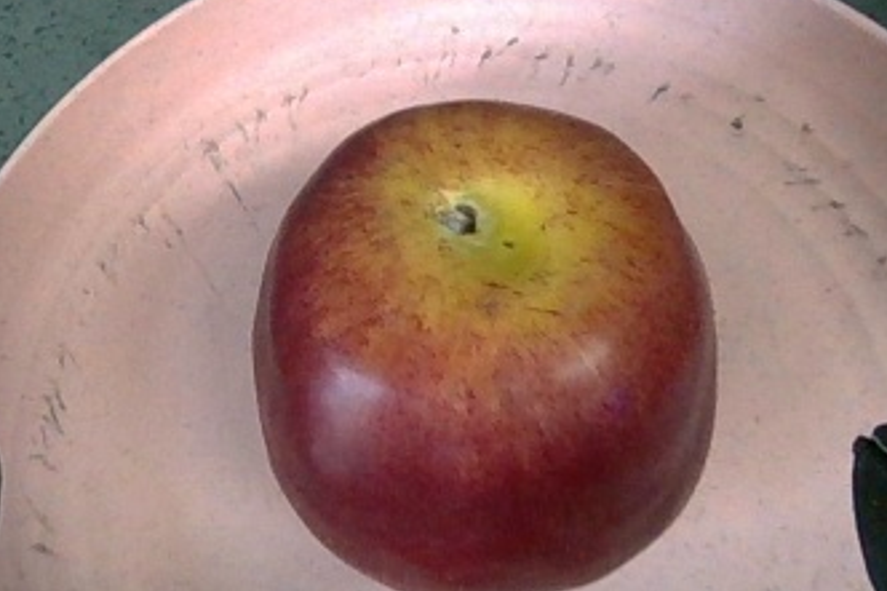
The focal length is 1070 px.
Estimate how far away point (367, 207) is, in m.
0.158
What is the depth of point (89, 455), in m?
0.223
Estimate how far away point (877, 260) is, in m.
0.214
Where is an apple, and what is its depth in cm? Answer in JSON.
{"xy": [484, 343], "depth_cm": 14.4}
